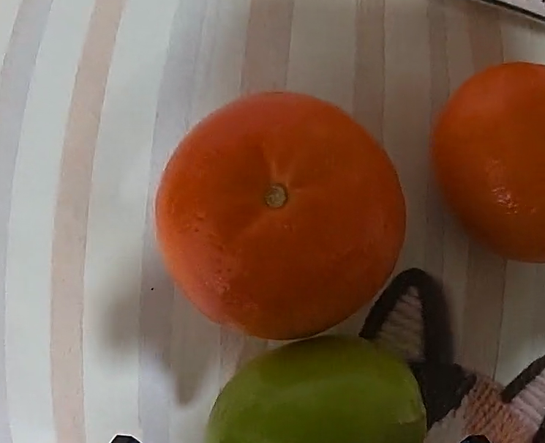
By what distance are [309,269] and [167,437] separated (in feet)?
0.279

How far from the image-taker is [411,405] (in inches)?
3.99

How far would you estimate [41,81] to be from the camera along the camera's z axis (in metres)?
0.150

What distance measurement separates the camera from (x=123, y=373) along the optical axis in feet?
0.450

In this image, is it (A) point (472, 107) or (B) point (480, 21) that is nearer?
(A) point (472, 107)

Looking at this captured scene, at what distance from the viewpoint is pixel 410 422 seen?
9.8 centimetres

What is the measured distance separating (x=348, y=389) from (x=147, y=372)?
7.2cm

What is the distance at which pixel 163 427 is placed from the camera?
13.5 cm

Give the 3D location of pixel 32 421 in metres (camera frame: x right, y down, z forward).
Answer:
(-0.090, 0.068, 0.136)

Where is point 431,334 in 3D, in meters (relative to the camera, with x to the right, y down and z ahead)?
(0.051, 0.035, 0.135)

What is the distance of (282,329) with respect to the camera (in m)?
0.099

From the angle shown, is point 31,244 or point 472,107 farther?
point 31,244

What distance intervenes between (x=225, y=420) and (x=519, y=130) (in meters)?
0.102

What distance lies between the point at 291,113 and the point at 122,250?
74 millimetres

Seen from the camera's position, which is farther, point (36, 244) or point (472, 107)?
point (36, 244)

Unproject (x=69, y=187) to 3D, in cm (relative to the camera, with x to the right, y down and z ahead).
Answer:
(-7.0, -1.4, 14.5)

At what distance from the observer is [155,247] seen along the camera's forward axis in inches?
5.56

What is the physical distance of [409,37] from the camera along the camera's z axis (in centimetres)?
14.6

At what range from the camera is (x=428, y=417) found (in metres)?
0.132

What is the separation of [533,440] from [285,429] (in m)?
0.104

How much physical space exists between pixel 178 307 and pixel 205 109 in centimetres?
6.5
